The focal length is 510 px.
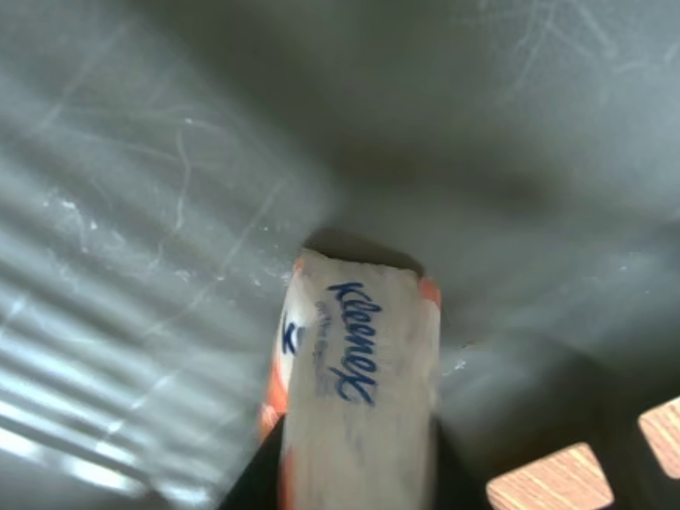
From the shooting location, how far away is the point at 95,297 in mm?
109

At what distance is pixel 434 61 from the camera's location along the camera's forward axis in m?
0.078

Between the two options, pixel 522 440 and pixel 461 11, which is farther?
pixel 522 440

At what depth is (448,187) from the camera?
3.55 inches

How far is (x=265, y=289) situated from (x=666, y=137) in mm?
79

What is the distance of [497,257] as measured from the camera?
9.8 centimetres

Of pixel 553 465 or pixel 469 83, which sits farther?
pixel 553 465

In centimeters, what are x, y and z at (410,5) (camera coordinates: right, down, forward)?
(1.0, -3.6, 7.3)

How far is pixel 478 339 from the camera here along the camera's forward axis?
0.110 m

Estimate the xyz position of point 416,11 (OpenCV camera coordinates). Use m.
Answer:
(0.011, -0.035, 0.073)

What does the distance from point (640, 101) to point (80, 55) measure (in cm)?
8.8

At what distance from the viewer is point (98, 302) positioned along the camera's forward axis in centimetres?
11.0

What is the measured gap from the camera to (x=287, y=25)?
0.075 m

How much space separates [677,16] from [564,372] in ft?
0.227

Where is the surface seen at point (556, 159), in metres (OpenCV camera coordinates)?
(0.037, -0.016, 0.086)

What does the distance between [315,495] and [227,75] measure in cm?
6.4

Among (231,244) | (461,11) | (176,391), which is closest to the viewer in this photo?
(461,11)

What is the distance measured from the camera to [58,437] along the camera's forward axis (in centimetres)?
14.1

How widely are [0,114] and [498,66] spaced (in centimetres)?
8.2

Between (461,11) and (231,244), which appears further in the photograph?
(231,244)

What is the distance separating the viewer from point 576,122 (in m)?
0.082

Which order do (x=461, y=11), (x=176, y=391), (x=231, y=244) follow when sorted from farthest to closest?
1. (x=176, y=391)
2. (x=231, y=244)
3. (x=461, y=11)
